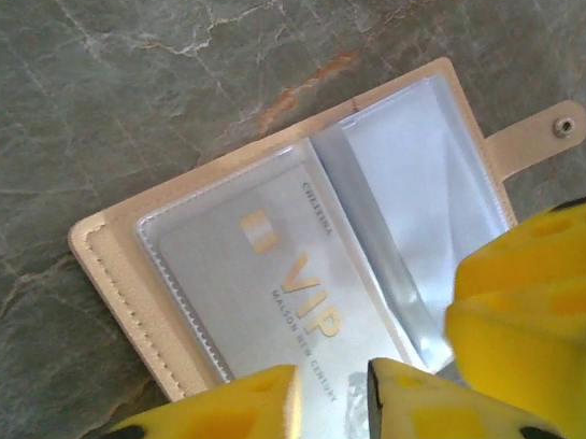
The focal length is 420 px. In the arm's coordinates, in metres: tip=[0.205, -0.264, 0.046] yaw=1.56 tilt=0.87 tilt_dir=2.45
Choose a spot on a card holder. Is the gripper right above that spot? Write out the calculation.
Card holder: pixel (105, 255)
Going straight down, the gripper lands at: (270, 367)
Gap right in the image ≈ -0.042 m
Gap up in the image ≈ 0.030 m
Image right, in the arm's axes = (cos(yaw), sin(yaw)) = (cos(1.56), sin(1.56)) = (0.011, 1.000)
Image up, in the arm's axes = (-sin(yaw), cos(yaw)) = (-1.000, 0.011)
Move = gap right · image right + gap up · image up = -0.042 · (0.011, 1.000) + 0.030 · (-1.000, 0.011) = (-0.030, -0.042) m
Target = tip + move = (0.205, -0.264) + (-0.030, -0.042) = (0.175, -0.306) m
Length of the move = √((-0.030)² + (-0.042)²) = 0.052 m
Lined up (within 0.02 m)? 0.052 ≥ 0.02, so no
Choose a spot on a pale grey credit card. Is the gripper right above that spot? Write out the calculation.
Pale grey credit card: pixel (277, 279)
Going straight down, the gripper lands at: (270, 367)
Gap right in the image ≈ 0.003 m
Gap up in the image ≈ 0.024 m
Image right, in the arm's axes = (cos(yaw), sin(yaw)) = (cos(1.56), sin(1.56)) = (0.011, 1.000)
Image up, in the arm's axes = (-sin(yaw), cos(yaw)) = (-1.000, 0.011)
Move = gap right · image right + gap up · image up = 0.003 · (0.011, 1.000) + 0.024 · (-1.000, 0.011) = (-0.024, 0.003) m
Target = tip + move = (0.205, -0.264) + (-0.024, 0.003) = (0.181, -0.261) m
Length of the move = √((-0.024)² + 0.003²) = 0.024 m
Lined up (within 0.02 m)? 0.024 ≥ 0.02, so no
